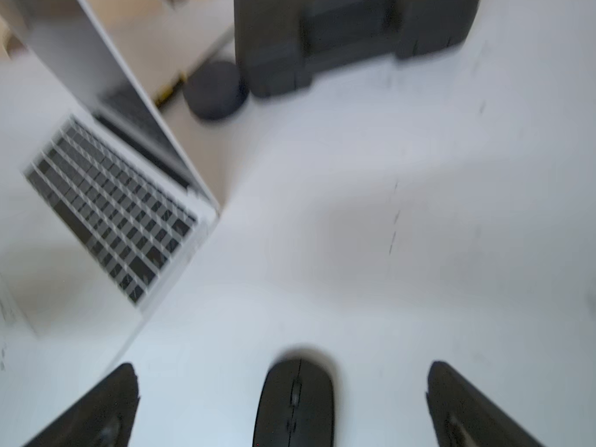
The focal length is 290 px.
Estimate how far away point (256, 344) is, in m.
0.252
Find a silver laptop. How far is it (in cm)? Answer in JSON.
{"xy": [112, 174], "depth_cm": 35.8}
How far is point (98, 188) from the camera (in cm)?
35.7
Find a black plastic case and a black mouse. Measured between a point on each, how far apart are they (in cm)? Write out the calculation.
Black plastic case: at (323, 15), depth ≈ 29.8 cm
Black mouse: at (294, 415), depth ≈ 20.6 cm
Gap in the image plane ≈ 32.5 cm
Depth gap = 29.8 - 20.6 = 9.2 cm
Total distance = sqrt(gap in the image plane^2 + depth gap^2) = sqrt(32.5^2 + 9.2^2) = 33.8 cm
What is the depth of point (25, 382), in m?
0.293
